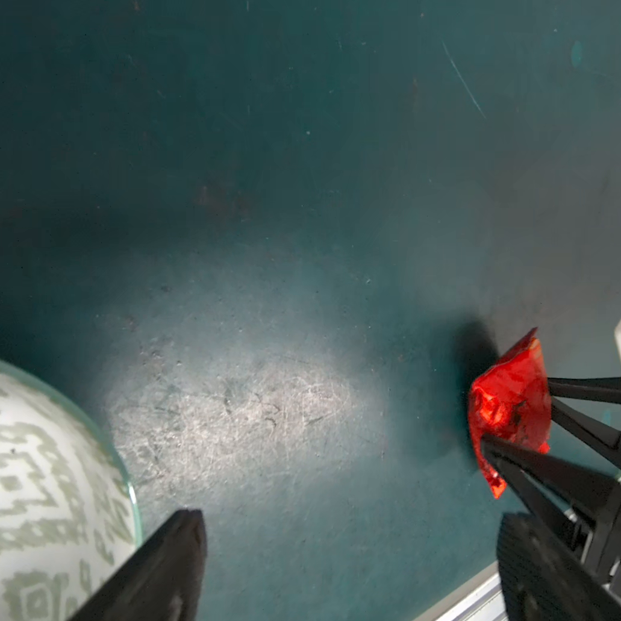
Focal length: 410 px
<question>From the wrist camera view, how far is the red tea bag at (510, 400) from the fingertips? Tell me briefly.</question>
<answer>roughly 17.4 cm</answer>
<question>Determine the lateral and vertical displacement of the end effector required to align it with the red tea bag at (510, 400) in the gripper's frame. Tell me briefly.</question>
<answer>You'd move 9.4 cm right and 6.7 cm down.</answer>
